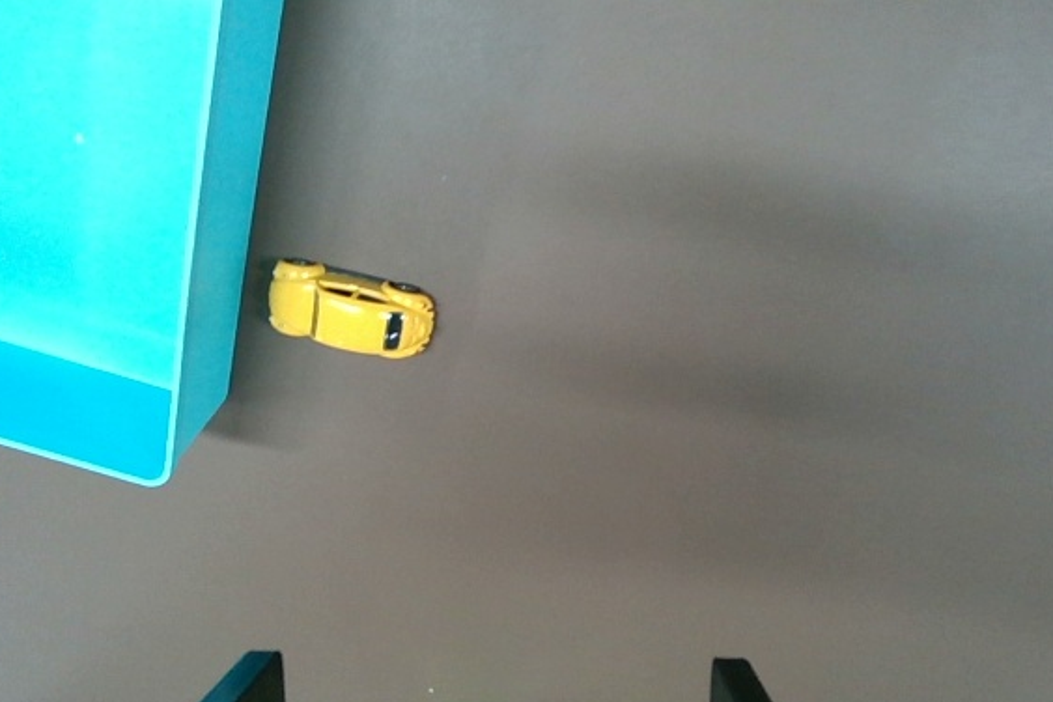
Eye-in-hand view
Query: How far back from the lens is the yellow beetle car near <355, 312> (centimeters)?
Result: ~44.8 centimeters.
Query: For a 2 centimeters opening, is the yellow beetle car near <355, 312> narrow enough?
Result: No.
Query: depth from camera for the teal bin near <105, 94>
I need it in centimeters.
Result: ~43.4 centimeters.
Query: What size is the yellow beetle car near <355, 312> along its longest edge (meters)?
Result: ~0.106 meters.
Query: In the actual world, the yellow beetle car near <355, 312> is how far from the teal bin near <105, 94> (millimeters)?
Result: ~199 millimeters.
